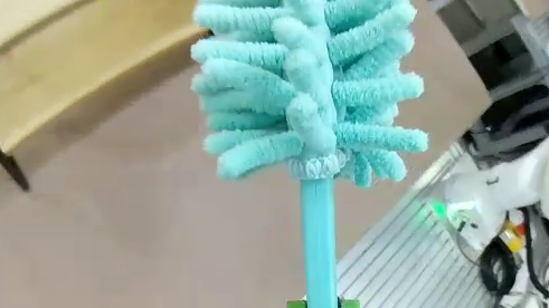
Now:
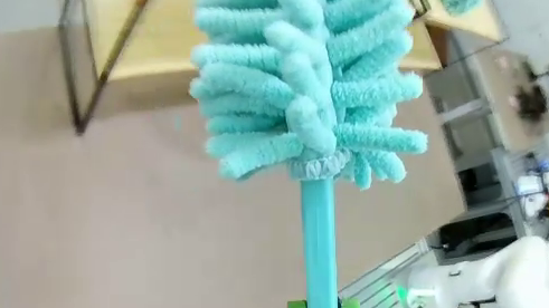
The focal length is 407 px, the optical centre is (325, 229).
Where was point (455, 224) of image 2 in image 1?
[495, 105]
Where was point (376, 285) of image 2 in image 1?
[410, 208]
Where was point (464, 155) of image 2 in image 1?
[486, 28]
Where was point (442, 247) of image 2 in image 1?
[485, 130]
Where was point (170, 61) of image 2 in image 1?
[62, 94]
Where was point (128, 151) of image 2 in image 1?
[78, 184]
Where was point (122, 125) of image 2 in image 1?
[64, 159]
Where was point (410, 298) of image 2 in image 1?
[451, 214]
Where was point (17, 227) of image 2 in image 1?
[2, 305]
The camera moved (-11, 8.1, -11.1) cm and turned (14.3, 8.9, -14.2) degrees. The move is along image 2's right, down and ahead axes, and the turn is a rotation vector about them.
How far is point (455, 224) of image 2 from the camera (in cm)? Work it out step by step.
Same point in image 1: (495, 105)
Lens distortion: too large to triangulate
Depth ≈ 245.9 cm
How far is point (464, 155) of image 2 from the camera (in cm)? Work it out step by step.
Same point in image 1: (486, 28)
Lens distortion: too large to triangulate
Depth ≈ 316.0 cm
